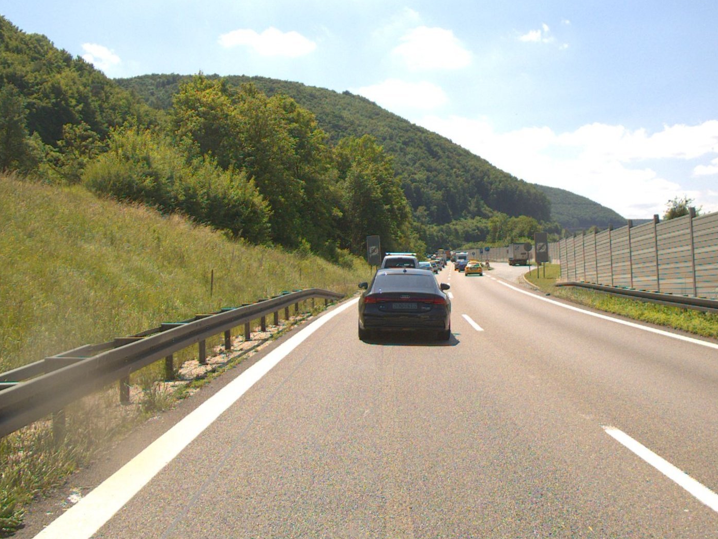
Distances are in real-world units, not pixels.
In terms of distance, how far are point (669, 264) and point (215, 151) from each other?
44.7 meters

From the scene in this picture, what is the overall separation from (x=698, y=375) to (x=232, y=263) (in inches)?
1054

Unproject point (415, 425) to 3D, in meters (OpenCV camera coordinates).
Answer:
(0.55, 1.43, 8.02)

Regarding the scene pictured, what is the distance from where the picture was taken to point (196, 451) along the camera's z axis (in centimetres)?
688

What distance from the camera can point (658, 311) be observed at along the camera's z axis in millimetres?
22938

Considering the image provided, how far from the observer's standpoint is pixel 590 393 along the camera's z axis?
10.0 m

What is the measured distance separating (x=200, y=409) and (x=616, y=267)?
3117 cm

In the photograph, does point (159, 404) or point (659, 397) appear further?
point (659, 397)

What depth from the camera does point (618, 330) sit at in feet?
64.4

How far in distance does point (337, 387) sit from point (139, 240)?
686 inches

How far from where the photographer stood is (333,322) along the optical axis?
21.8m

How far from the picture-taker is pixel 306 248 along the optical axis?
67136mm

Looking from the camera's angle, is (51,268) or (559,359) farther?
(51,268)

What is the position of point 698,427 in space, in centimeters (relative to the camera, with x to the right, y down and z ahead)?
(335, 148, 815)

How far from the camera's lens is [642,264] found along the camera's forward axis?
32312 millimetres

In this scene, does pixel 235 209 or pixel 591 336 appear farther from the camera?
pixel 235 209

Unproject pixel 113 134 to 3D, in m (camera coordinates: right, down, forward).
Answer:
(-15.39, -8.08, 52.81)

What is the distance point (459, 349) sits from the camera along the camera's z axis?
1520cm

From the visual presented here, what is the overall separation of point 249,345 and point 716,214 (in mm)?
15068

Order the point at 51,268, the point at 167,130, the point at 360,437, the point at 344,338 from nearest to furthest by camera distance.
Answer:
the point at 360,437, the point at 344,338, the point at 51,268, the point at 167,130

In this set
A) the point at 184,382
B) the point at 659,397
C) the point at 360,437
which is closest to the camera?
the point at 360,437

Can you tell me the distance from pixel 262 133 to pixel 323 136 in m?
13.5

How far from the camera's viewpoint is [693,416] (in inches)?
340
